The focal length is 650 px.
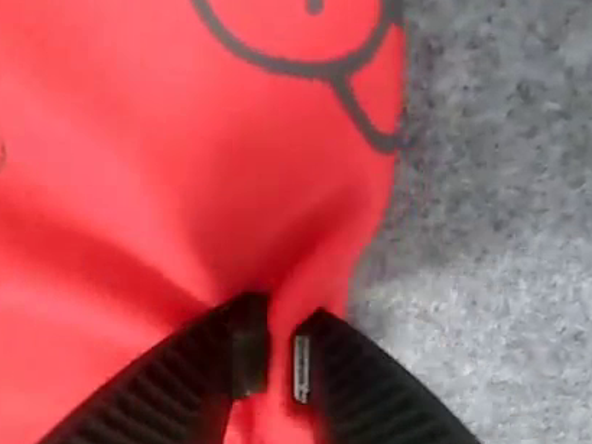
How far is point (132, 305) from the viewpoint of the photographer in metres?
0.13

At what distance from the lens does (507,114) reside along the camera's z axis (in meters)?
0.11

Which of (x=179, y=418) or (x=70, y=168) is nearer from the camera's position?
(x=179, y=418)

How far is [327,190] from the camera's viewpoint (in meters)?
0.12

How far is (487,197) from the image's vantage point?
0.395ft

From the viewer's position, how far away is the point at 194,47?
107 mm

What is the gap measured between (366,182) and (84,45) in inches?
2.06

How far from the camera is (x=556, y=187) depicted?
0.12 meters

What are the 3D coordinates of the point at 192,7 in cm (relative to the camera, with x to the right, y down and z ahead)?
(-1.6, -3.4, 10.4)

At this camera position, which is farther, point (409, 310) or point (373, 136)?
point (409, 310)

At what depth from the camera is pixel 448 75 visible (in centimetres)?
11.0

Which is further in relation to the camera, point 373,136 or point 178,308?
point 178,308

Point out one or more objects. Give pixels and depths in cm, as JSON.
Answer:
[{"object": "red shirt", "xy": [58, 78], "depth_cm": 11.1}]

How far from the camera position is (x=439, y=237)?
12.4 centimetres

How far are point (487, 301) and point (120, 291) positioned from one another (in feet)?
0.24

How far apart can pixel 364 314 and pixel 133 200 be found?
0.05 m

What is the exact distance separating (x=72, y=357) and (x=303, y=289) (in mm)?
50

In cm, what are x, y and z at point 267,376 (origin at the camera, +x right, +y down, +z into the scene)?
(-0.5, 2.9, 12.4)
